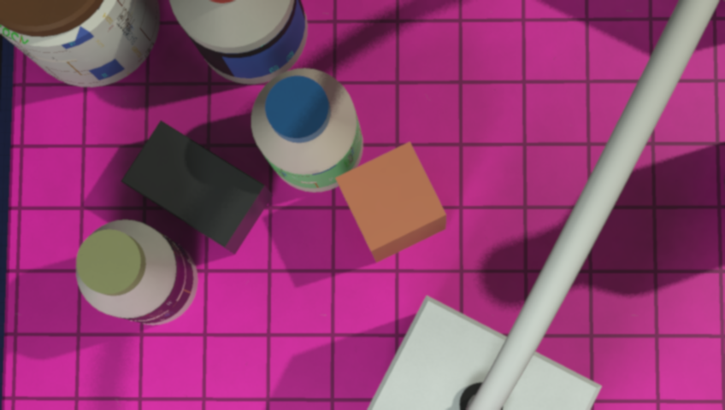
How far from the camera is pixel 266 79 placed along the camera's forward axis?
82.9cm

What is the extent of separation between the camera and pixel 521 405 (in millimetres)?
699

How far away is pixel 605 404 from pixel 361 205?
0.170 m

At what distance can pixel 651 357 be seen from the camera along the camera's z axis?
0.806m

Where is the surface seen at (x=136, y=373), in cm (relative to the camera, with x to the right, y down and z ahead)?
(-12.0, 9.0, 81.9)

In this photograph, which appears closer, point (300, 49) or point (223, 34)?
point (223, 34)

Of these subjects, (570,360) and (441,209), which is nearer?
(441,209)

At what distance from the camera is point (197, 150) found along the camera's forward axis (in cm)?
79.1

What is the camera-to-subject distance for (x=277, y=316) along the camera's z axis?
819 mm

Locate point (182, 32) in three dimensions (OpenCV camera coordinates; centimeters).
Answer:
(-9.8, -9.4, 84.1)

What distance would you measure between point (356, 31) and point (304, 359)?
179 mm

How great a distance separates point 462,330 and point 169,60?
0.243 meters

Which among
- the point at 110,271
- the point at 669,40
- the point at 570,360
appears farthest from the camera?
the point at 570,360

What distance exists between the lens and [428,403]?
70.2cm

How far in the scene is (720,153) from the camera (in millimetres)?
818

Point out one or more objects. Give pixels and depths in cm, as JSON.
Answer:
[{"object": "bottle", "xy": [307, 129], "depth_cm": 72.1}]

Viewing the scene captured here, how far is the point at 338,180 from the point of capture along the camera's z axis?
762mm

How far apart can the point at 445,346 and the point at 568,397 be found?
6.0cm
